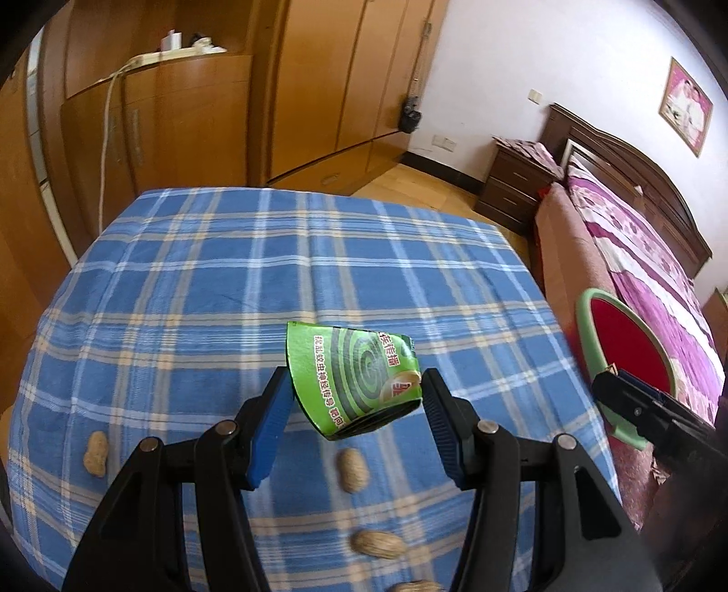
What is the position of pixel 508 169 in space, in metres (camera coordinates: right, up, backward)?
(0.936, 0.835, -1.449)

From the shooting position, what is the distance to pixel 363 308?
0.24 metres

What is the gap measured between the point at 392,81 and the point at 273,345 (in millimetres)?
1488

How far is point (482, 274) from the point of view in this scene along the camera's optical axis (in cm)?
30.9

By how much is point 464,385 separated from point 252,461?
18.3cm

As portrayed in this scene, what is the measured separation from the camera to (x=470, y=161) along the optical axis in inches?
71.88

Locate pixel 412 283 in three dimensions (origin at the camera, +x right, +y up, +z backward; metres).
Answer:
(0.052, 0.017, -0.273)

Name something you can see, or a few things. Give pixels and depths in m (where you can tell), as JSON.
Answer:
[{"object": "green mosquito-coil box", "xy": [353, 376], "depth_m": 0.115}, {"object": "blue plaid table", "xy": [228, 273], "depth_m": 0.234}, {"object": "bed", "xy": [637, 255]}]

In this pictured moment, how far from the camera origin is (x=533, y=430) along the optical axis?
18.4 centimetres

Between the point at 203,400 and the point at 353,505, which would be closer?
the point at 353,505

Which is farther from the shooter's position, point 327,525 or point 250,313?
point 250,313

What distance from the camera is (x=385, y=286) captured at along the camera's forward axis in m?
0.26

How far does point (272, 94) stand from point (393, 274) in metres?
0.67

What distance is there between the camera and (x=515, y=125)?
4.845 feet

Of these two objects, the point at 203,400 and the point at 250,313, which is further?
the point at 250,313

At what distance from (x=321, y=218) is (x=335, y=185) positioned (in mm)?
1005

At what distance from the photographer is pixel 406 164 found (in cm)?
205.7

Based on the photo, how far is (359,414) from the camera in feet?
0.35
